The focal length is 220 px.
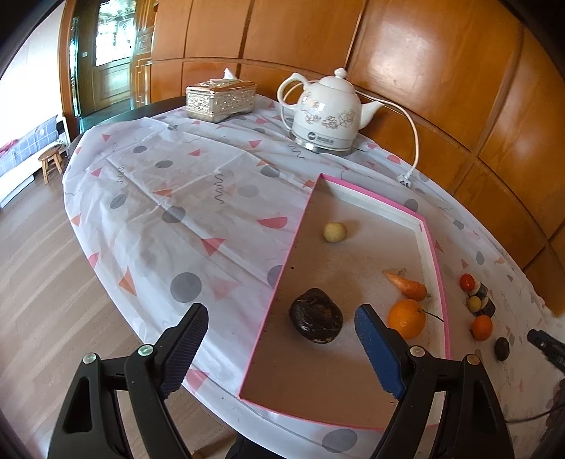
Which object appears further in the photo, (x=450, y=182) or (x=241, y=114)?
(x=241, y=114)

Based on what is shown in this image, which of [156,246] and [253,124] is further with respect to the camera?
[253,124]

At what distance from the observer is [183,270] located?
0.20 meters

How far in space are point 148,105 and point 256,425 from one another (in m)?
0.90

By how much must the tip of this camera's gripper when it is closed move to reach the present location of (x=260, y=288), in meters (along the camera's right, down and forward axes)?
(-0.019, 0.005, 0.071)

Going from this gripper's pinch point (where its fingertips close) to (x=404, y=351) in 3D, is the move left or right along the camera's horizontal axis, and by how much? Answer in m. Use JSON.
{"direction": "right", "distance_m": 0.049}

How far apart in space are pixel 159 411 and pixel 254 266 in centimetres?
17.8

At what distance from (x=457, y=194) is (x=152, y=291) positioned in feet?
2.16

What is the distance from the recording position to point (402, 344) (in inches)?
2.87

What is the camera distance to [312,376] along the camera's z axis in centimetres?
15.4

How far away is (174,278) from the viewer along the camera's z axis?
0.624ft

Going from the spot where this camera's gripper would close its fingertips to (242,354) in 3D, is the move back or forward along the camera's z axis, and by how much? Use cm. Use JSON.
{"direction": "forward", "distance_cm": 3.2}

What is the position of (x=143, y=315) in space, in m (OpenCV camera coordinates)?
(-0.139, 0.070, 0.180)

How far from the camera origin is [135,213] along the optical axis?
0.23 meters

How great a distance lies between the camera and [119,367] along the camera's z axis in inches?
2.20

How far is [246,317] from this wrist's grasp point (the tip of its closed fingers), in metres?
0.07

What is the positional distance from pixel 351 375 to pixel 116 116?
863 mm

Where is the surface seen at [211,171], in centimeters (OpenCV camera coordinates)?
(-10.9, -11.8, 31.7)

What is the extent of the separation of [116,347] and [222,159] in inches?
27.89

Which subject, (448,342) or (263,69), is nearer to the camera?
(448,342)

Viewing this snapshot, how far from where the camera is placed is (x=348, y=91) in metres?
0.35

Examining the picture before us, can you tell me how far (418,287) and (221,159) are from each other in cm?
35.0

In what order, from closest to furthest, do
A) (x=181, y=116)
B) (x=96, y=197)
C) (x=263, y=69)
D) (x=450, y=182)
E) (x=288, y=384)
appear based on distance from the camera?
(x=288, y=384) < (x=96, y=197) < (x=450, y=182) < (x=181, y=116) < (x=263, y=69)

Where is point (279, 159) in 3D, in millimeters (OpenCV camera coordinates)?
(-3, -155, 367)

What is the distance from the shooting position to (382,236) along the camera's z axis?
11.17 inches

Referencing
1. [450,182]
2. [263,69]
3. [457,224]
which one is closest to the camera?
[457,224]

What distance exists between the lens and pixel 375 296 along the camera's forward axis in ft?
0.71
